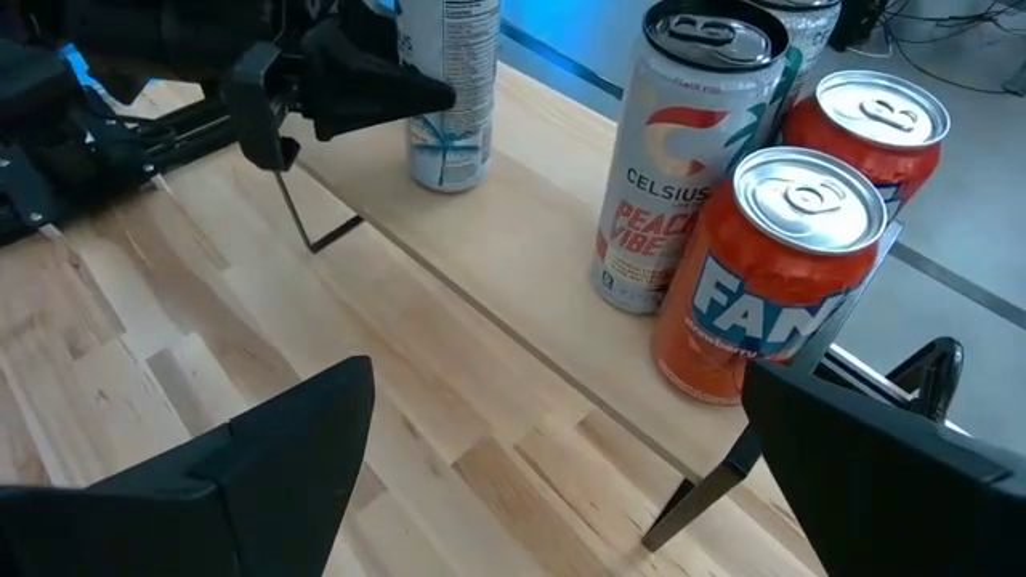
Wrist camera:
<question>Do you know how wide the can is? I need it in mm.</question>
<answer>~62 millimetres.</answer>
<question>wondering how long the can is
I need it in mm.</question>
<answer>~122 millimetres.</answer>
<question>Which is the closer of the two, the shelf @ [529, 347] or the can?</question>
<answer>The can.</answer>
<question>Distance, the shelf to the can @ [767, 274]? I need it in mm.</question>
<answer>~142 millimetres.</answer>
